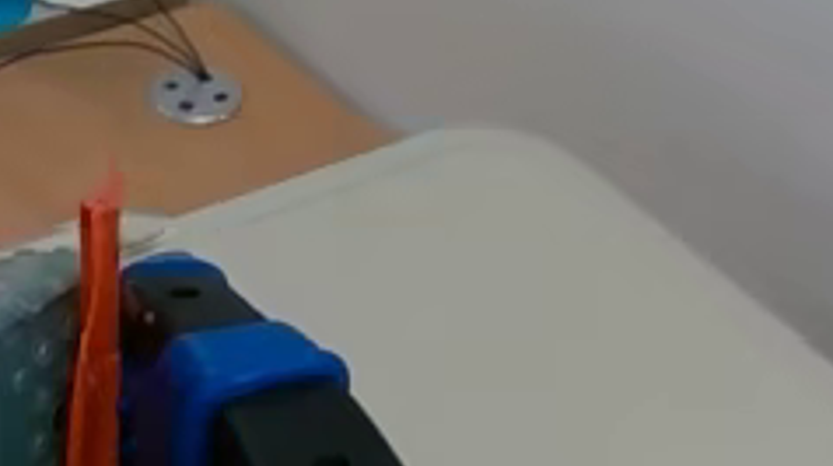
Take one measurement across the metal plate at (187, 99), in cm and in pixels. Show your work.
Real size ≈ 7.3 cm
Edges: (152, 98), (243, 98)
Size in the image = 243 − 152 = 91 px
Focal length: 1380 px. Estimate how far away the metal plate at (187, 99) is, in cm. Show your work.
Distance from the camera = focal length × real size / size in the image = 1380 × 7.3 / 91 = 110.7 cm
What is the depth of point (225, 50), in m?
1.155
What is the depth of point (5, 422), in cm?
10.9
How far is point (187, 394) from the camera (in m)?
0.102
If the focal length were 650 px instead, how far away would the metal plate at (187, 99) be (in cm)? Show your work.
Distance from the camera = focal length × real size / size in the image = 650 × 7.3 / 91 = 52.1 cm
